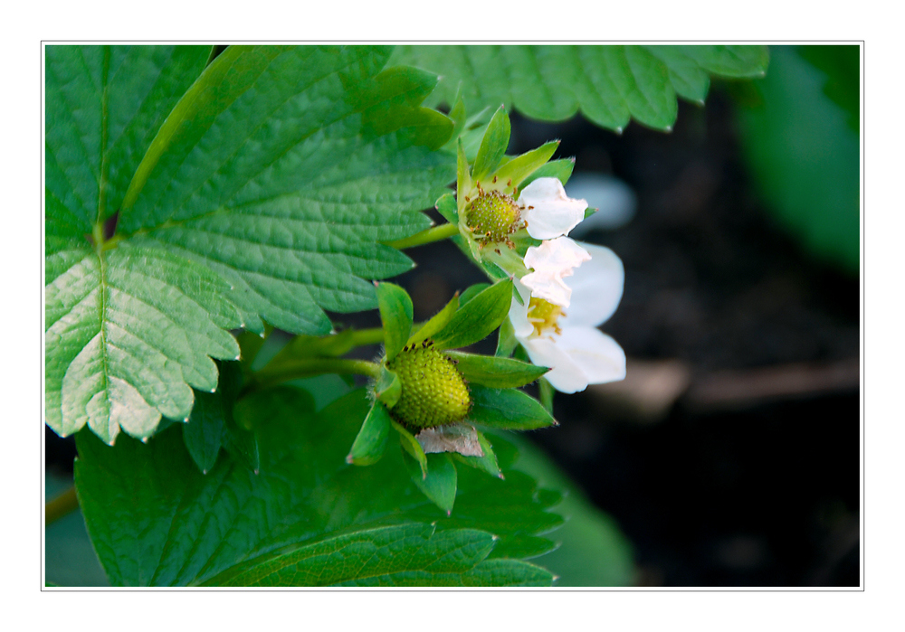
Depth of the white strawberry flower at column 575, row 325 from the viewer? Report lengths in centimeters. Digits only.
15.0
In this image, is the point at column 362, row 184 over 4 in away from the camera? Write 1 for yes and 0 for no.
1
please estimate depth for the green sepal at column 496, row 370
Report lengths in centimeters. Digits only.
12.9
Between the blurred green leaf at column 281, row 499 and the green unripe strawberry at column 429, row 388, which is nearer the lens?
green unripe strawberry
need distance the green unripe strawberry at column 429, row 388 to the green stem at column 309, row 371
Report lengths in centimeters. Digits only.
2.4
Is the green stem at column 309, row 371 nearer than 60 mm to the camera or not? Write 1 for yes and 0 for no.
0
